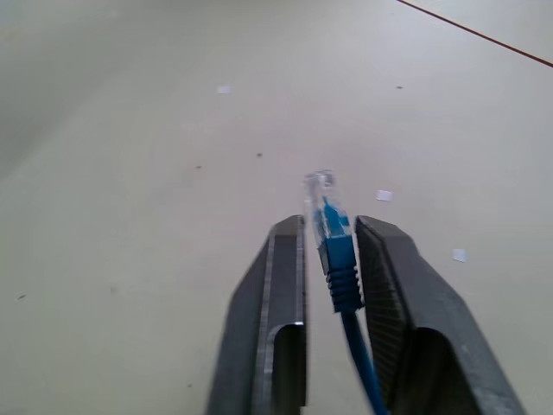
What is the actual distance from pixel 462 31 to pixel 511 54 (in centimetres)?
3.0

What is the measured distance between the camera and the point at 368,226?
3.49 inches

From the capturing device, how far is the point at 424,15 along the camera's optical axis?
0.672 feet

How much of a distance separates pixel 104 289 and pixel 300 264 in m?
0.101

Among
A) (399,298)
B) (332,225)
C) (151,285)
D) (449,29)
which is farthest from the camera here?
(449,29)

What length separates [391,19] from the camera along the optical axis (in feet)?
0.672

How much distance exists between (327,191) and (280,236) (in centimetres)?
2.7

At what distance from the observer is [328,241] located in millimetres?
92

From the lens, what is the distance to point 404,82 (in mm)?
180

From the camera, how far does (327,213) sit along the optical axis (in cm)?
10.0

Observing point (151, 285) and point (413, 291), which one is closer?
point (413, 291)

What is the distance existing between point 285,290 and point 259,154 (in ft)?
0.349

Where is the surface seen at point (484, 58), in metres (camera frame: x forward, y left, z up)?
(0.186, -0.117, 0.082)

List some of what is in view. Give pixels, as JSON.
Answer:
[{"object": "blue Ethernet cable", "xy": [334, 246]}]

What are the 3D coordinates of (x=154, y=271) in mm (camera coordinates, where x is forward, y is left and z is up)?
(138, 48, -26)

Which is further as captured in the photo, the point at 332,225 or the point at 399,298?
the point at 332,225

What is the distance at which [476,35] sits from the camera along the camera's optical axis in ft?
0.637
